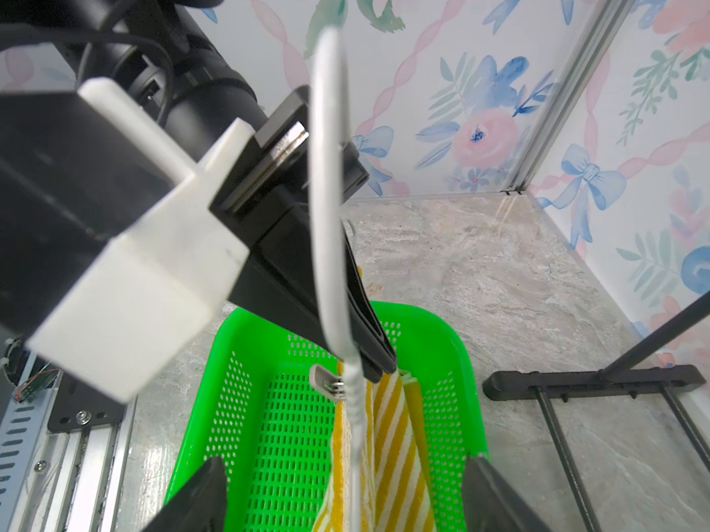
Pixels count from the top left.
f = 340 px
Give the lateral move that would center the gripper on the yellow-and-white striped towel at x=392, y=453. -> 3.7 centimeters right
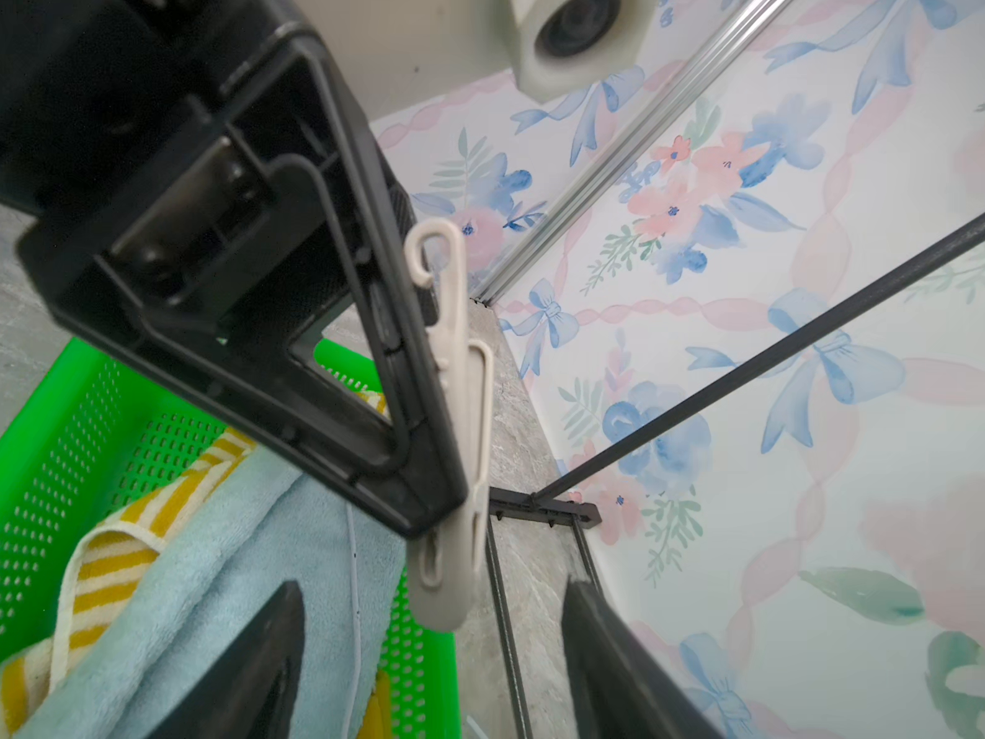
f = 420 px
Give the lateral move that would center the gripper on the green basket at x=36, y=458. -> 19.9 centimeters left
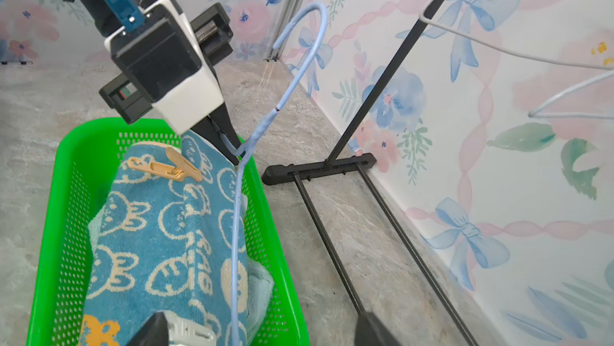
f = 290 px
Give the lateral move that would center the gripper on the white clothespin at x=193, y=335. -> 6.4 centimeters left
